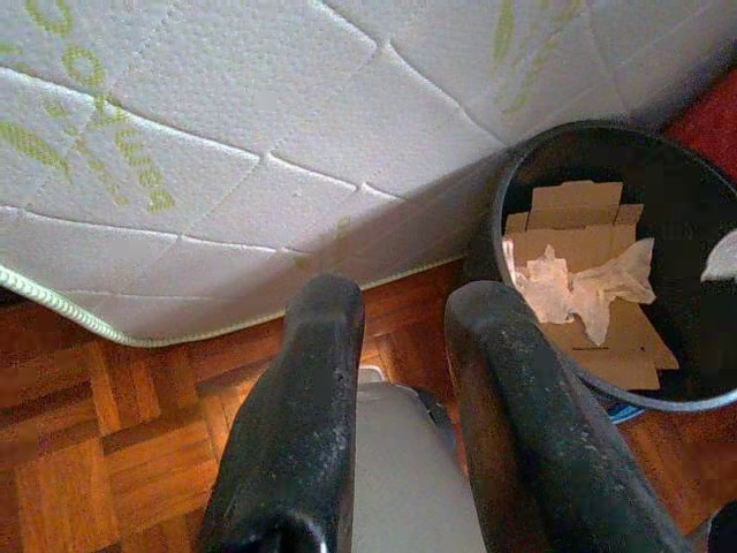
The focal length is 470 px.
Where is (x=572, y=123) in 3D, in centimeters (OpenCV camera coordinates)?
(19.6, -15.1, 44.0)

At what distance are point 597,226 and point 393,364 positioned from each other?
31.6 centimetres

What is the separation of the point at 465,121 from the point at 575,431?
0.35m

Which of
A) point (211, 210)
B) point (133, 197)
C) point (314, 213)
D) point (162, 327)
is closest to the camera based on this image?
point (133, 197)

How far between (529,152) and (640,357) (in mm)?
251

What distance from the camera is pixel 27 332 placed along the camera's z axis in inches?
23.72

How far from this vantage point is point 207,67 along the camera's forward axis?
23.8 centimetres

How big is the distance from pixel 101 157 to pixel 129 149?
0.02m

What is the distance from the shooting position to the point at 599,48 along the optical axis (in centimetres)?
34.8

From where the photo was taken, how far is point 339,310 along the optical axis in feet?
0.28

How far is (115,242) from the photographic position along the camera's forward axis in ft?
1.14

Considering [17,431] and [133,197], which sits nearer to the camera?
[133,197]

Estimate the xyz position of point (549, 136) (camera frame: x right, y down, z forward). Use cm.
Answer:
(17.2, -13.7, 43.7)

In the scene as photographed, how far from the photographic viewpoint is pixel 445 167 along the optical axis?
0.43m

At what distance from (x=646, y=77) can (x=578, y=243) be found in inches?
8.06

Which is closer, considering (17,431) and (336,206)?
(336,206)

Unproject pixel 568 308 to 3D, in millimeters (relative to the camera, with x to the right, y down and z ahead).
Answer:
(231, 33, 533)

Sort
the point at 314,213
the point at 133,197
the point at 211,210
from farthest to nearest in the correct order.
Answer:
the point at 314,213, the point at 211,210, the point at 133,197

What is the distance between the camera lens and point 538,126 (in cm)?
42.2

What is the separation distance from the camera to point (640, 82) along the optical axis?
1.364 feet

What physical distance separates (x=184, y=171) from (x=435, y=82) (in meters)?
0.18

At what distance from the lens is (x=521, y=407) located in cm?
6.1
